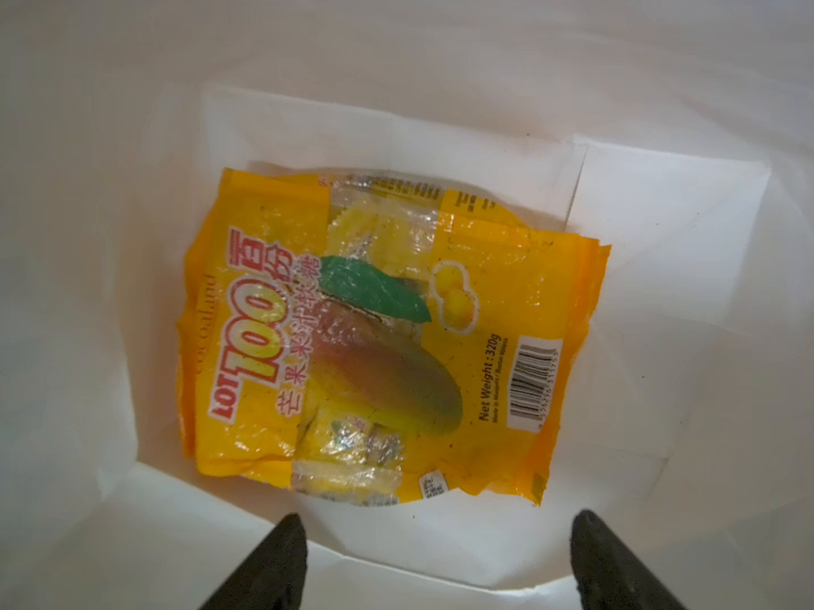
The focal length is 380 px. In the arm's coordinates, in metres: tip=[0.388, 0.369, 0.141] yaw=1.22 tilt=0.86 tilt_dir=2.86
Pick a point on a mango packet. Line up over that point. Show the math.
Mango packet: at (389, 345)
Where the gripper would land: (451, 502)
Gap right in the image: about -0.024 m
Gap up in the image: about 0.063 m
Image right, in the arm's axes = (cos(yaw), sin(yaw)) = (cos(1.22), sin(1.22)) = (0.344, 0.939)
Image up, in the arm's axes = (-sin(yaw), cos(yaw)) = (-0.939, 0.344)
Move = gap right * image right + gap up * image up = -0.024 * (0.344, 0.939) + 0.063 * (-0.939, 0.344) = (-0.067, -0.001) m
Goal = tip + move = (0.388, 0.369) + (-0.067, -0.001) = (0.321, 0.368) m
Distance to move = sqrt((-0.067)^2 + (-0.001)^2) = 0.067 m
Lined up before the move (within 0.02 m)? 0.067 >= 0.02, so no
